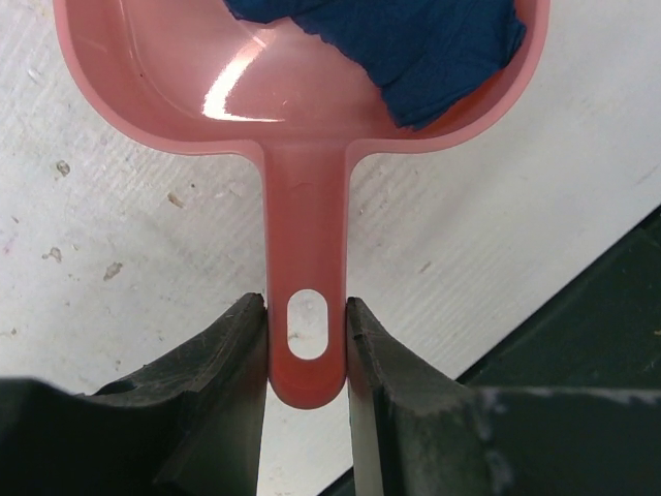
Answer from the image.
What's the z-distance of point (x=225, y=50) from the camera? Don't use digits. fifteen centimetres
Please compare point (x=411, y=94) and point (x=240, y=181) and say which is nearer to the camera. point (x=411, y=94)
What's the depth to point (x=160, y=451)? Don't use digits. five centimetres
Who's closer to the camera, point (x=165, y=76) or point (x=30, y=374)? point (x=165, y=76)
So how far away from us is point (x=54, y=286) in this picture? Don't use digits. nineteen centimetres
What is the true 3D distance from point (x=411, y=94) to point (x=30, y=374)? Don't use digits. twenty centimetres
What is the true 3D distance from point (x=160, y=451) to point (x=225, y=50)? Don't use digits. fourteen centimetres
